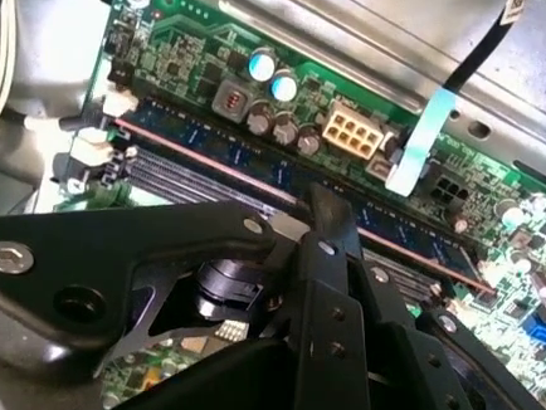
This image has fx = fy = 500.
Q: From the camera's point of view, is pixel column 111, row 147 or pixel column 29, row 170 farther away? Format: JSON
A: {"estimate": "pixel column 29, row 170"}
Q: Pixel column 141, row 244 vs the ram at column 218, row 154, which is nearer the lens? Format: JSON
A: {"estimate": "pixel column 141, row 244"}
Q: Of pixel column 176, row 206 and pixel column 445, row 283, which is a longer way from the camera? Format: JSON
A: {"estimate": "pixel column 445, row 283"}
